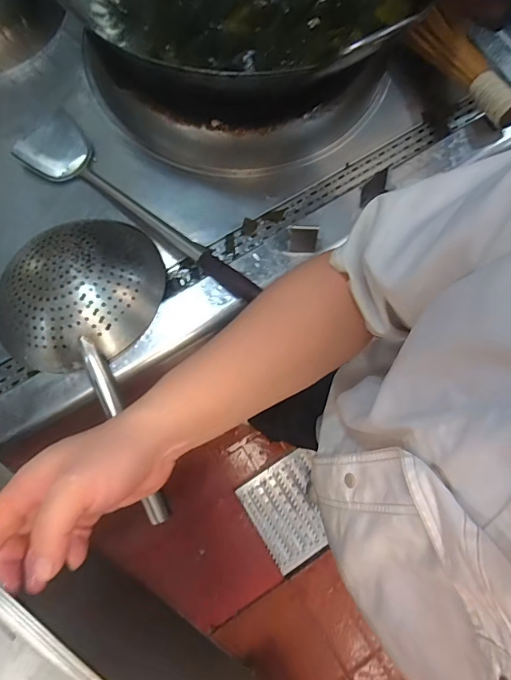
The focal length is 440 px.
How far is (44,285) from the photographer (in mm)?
609

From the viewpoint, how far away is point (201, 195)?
75.4 cm

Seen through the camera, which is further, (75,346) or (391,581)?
(75,346)

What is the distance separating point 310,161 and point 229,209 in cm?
16.4

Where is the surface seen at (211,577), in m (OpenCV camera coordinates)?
(-0.129, 0.698, 1.304)

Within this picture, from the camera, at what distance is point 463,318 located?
22.7 centimetres

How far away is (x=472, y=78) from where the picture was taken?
0.721 metres

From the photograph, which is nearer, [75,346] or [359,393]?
[359,393]

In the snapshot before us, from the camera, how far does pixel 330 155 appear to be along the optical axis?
30.12 inches

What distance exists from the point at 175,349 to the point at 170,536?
0.877 metres

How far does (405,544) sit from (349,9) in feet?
2.104

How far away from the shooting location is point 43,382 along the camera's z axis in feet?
2.045

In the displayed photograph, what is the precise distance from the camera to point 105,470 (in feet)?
0.894

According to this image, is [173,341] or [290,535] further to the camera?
[290,535]

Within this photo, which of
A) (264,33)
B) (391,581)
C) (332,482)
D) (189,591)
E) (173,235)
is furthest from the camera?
(189,591)

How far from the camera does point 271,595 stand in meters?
1.299

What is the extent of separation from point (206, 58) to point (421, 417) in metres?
0.547

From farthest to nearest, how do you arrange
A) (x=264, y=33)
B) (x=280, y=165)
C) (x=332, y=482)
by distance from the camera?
1. (x=280, y=165)
2. (x=264, y=33)
3. (x=332, y=482)

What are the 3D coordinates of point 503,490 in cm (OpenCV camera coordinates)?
(11.6, 7.0, 20.5)

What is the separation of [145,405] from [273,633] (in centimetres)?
125.9

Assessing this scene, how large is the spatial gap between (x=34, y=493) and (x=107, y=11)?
1.995 ft

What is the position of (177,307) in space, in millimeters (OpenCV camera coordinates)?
(-117, -49, 661)

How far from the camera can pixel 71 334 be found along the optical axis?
60.7 centimetres
